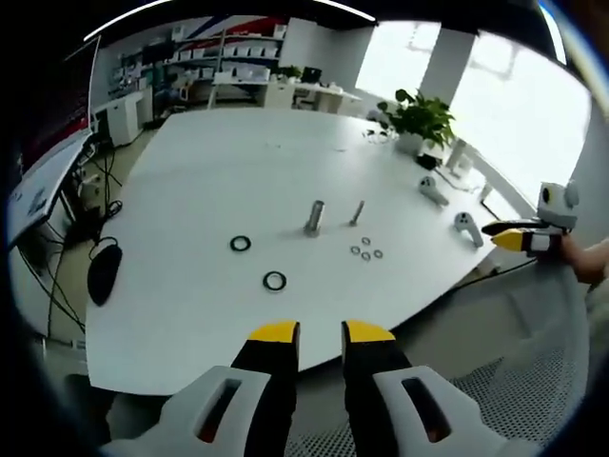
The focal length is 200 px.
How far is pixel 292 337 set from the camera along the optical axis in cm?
8.8

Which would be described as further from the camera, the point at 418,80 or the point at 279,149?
the point at 418,80

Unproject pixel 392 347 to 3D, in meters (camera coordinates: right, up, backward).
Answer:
(0.034, -0.051, -0.075)

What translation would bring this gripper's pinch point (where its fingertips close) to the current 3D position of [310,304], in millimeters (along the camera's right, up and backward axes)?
(-7, -50, -148)

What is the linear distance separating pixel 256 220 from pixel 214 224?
78 millimetres

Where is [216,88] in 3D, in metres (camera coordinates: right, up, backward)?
(-1.396, 2.002, -1.998)

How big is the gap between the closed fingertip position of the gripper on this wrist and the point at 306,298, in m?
0.16

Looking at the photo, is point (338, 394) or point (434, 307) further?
point (434, 307)

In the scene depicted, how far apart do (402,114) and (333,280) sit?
937 millimetres

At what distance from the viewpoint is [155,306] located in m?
0.20

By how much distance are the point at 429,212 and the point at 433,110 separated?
23.39 inches

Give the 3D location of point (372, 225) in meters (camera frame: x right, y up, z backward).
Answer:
(0.119, 0.017, -0.427)

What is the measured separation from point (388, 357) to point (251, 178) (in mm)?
455

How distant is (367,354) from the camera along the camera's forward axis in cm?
7.3

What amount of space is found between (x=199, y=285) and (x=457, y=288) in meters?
0.49

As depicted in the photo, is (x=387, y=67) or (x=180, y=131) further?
(x=387, y=67)

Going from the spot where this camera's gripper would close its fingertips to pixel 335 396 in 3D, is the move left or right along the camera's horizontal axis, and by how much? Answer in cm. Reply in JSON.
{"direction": "right", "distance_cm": 2.5}

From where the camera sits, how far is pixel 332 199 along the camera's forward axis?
0.46 m

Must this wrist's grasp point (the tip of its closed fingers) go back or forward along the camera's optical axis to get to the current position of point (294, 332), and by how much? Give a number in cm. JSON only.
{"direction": "back", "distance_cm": 3.3}

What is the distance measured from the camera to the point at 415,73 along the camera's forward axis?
225.2 cm

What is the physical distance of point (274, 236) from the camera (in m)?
0.34

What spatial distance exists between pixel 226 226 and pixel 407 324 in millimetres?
350

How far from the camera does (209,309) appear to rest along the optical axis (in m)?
0.23

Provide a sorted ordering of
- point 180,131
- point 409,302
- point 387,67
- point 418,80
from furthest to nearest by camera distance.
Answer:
point 387,67 → point 418,80 → point 180,131 → point 409,302

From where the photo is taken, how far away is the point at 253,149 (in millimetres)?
553

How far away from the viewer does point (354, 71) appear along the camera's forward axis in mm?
3229

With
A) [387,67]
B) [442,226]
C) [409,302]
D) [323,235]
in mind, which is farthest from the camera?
[387,67]
